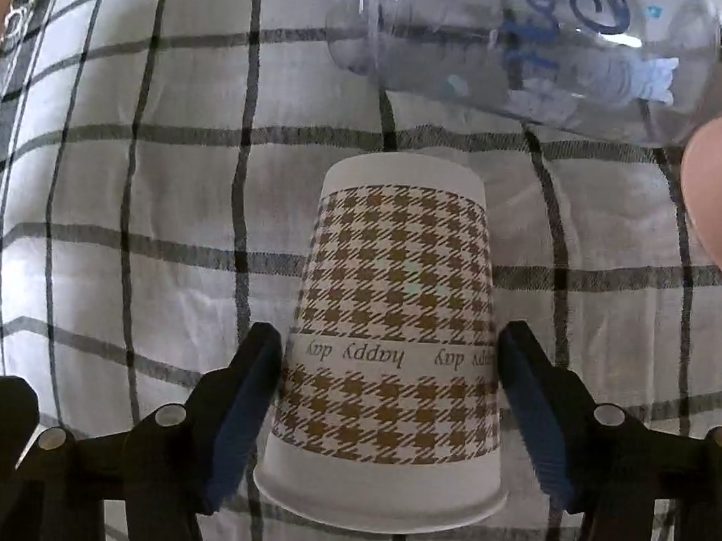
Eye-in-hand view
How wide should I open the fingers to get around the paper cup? 2.1 inches.
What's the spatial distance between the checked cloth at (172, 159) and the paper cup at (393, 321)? 5.3 inches.
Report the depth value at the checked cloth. 6.9 inches.
